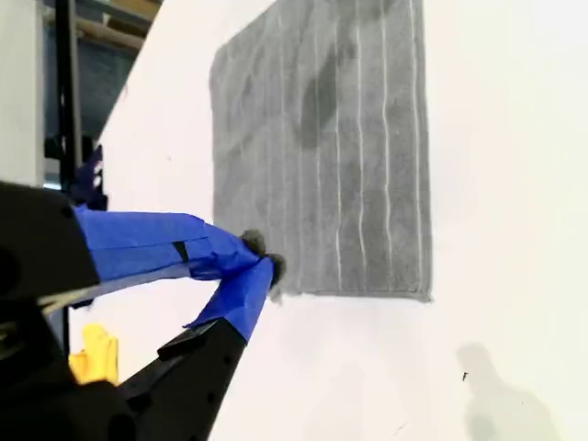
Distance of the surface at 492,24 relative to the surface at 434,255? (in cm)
approx 11.6 cm

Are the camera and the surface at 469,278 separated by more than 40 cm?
No.

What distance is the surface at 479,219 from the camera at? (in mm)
Depth: 202 mm.

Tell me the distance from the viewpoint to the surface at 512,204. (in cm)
It's roughly 19.2 cm from the lens.

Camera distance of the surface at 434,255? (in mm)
The camera is 218 mm from the surface at 434,255.

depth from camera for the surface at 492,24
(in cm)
I'd estimate 20.0 cm.

